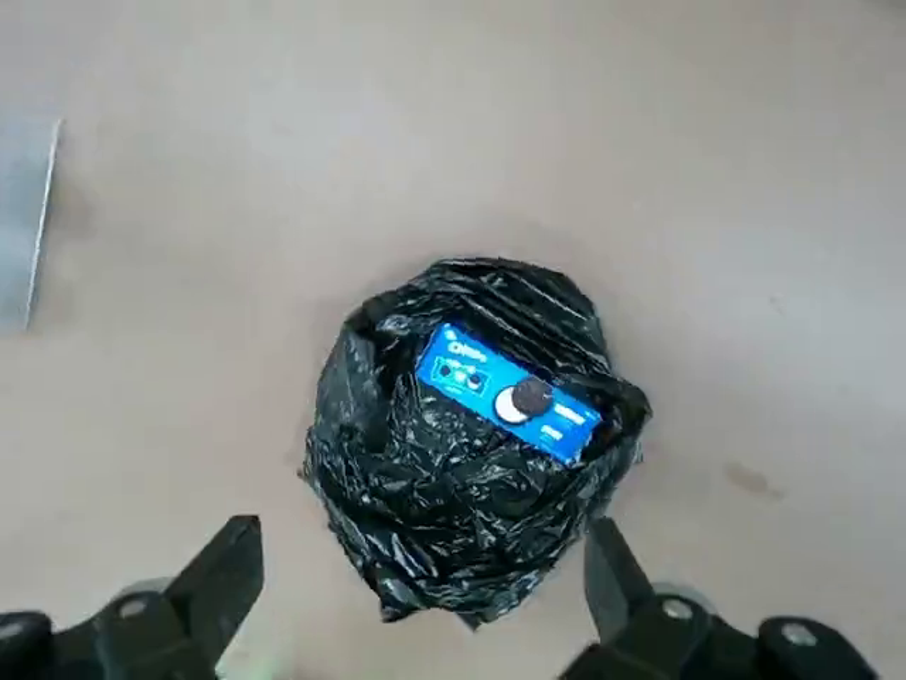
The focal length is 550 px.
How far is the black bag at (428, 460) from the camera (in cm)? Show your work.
Real size ≈ 33.0 cm
Edge pixels: (328, 518), (608, 357)
Apparent size = √((608 − 328)² + (518 − 357)²) = 323 px
Distance from the camera = focal length × real size / apparent size = 550 × 33.0 / 323 = 56.2 cm
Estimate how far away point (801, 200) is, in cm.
53.1
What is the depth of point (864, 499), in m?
0.58
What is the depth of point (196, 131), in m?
0.56
